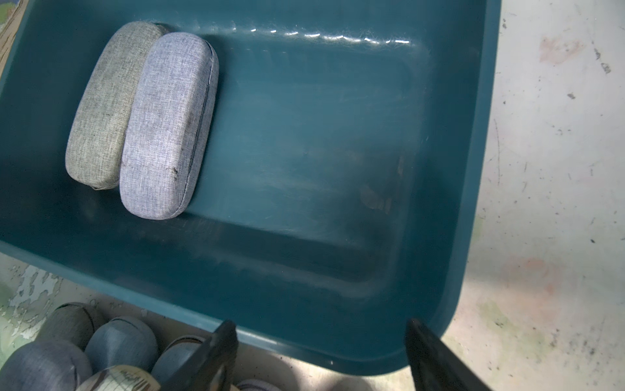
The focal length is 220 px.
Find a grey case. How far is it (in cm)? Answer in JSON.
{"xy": [176, 88], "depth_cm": 18.6}
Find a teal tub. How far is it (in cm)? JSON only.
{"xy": [315, 246], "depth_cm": 18.8}
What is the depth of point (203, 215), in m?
0.21
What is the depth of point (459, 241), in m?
0.11
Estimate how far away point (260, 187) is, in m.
0.20
